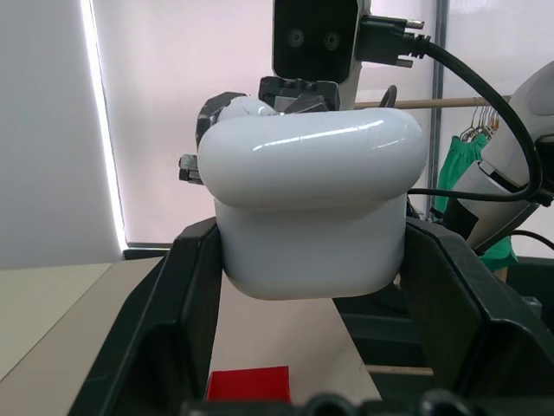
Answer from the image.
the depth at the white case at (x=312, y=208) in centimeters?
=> 8.3 cm
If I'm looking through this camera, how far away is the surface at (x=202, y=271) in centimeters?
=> 7.5 cm
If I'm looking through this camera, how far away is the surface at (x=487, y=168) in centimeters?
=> 30.2 cm
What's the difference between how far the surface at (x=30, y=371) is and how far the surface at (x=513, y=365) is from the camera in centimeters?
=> 31.7 cm
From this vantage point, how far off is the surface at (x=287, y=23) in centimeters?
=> 16.6 cm
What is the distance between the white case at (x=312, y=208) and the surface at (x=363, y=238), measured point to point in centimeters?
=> 1.6 cm
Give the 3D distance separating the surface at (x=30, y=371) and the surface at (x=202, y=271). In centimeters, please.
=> 43.5 cm
